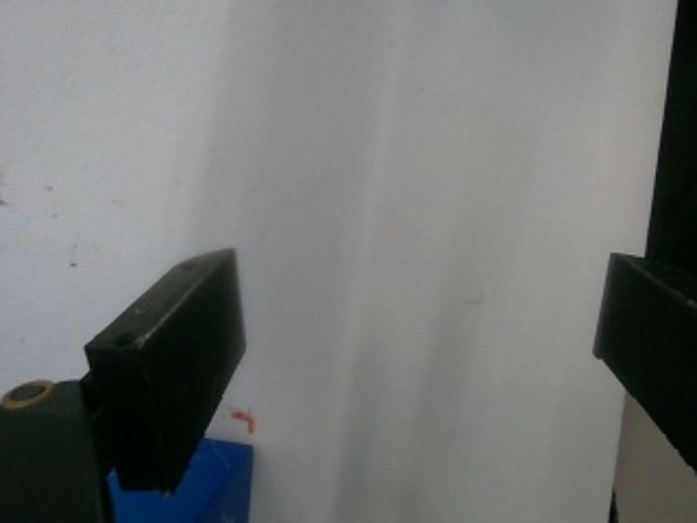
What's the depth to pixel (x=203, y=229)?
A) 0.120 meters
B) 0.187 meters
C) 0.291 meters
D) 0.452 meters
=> B
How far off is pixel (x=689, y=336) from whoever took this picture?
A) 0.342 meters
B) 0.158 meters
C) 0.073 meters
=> C
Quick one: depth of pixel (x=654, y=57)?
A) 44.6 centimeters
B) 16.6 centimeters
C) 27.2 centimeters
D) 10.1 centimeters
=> B
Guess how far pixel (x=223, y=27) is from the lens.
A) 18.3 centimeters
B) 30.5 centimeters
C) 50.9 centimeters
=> A
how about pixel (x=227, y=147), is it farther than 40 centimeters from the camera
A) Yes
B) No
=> B
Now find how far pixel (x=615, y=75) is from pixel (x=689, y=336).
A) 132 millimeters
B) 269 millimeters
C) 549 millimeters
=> A
